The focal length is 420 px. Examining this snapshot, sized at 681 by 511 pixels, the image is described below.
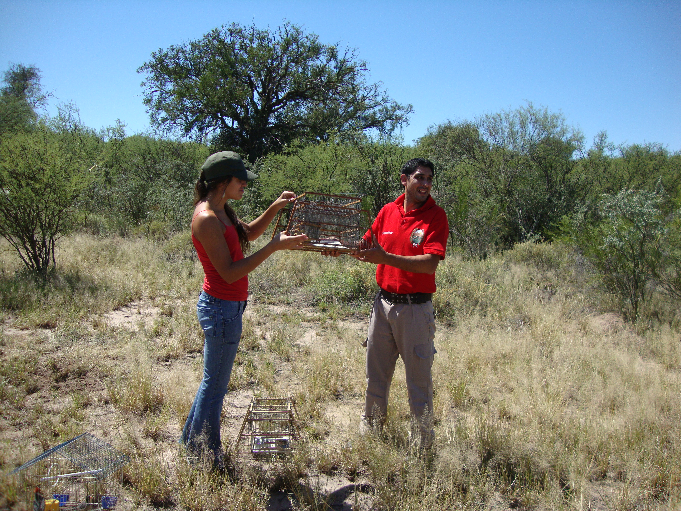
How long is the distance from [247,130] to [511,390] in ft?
69.2

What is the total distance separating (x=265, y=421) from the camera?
3.46m

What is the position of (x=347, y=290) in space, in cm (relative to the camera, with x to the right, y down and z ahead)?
(12, 65, 788)

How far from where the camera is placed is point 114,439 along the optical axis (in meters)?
3.35

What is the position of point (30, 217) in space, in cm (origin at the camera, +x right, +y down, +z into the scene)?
(-588, -72, 804)

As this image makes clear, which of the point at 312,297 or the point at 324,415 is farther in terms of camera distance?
the point at 312,297

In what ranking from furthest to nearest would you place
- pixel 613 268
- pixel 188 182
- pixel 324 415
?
pixel 188 182 > pixel 613 268 > pixel 324 415

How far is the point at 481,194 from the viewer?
603 inches

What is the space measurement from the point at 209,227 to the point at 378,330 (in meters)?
1.49

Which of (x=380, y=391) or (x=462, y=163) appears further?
(x=462, y=163)

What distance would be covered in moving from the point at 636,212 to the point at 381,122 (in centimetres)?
1980

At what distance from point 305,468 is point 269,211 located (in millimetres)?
1951

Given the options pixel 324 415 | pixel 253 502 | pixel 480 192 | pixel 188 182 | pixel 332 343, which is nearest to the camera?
pixel 253 502

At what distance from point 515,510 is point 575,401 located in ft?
6.47

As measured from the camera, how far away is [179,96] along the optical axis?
843 inches

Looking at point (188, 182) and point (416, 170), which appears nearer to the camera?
point (416, 170)

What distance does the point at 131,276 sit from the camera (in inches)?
335

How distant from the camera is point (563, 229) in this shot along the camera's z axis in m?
10.1

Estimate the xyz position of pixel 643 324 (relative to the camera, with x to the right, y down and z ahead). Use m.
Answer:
(4.43, 1.00, 6.18)

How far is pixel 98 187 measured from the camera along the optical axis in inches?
649

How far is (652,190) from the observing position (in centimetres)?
1739

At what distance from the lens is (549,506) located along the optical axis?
8.75 ft

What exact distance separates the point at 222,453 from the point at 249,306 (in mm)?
4525
